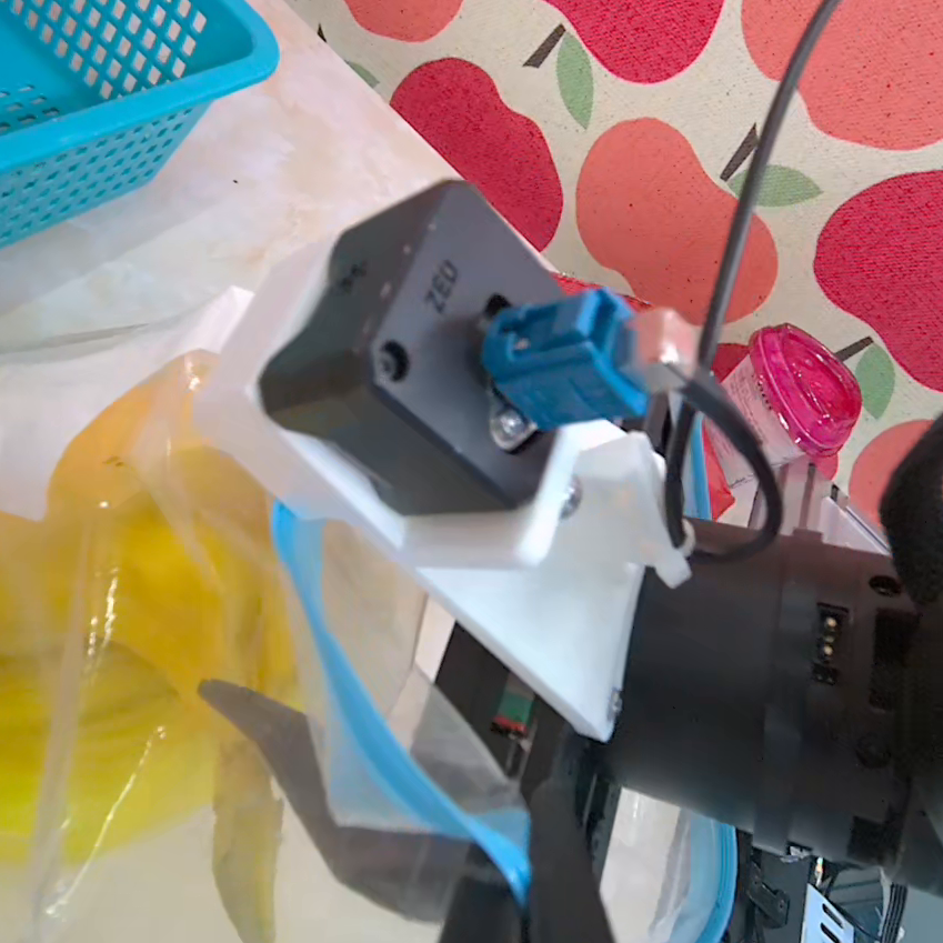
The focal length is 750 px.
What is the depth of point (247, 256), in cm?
44.6
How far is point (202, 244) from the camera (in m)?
0.43
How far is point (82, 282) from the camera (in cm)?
37.8
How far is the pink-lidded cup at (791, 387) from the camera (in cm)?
49.8
